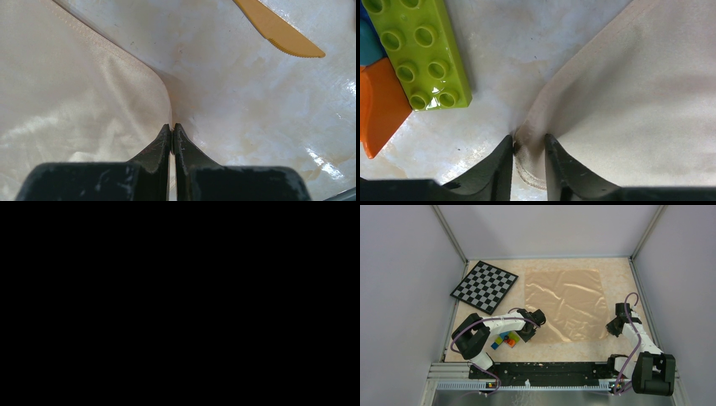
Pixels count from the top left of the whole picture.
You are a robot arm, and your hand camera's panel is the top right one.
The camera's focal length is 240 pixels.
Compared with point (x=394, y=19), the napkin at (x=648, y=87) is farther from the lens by 3.1 cm.
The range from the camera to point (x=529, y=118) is 14.0 cm.
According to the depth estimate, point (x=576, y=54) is 12.2 cm from the camera.
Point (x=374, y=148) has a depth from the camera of 9.7 cm.
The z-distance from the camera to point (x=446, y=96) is 12.0 cm.
